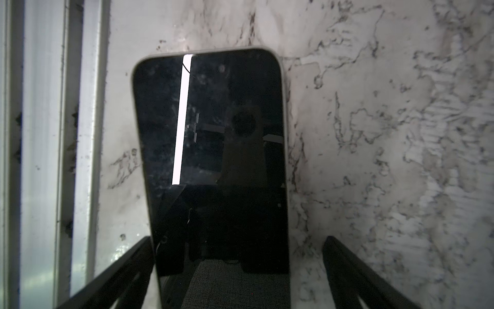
the phone at pixel column 210, row 112 lateral displacement from the gripper axis (cm): left by 1.4
forward reach from the gripper tips to the phone at pixel column 210, row 112 (cm): 2.6
Wrist image vertical direction from the tool axis for the phone at pixel column 210, row 112: up
